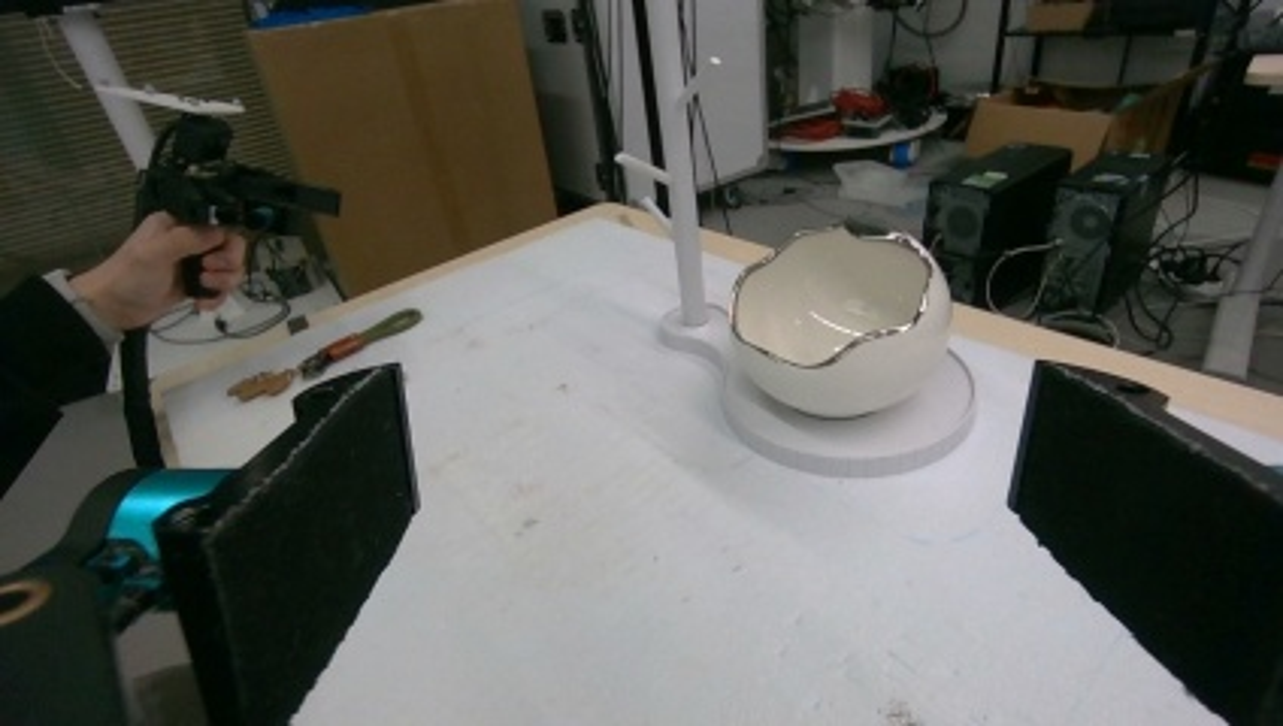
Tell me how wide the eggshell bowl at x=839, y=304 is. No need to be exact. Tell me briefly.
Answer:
About 13 cm, judging by the image.
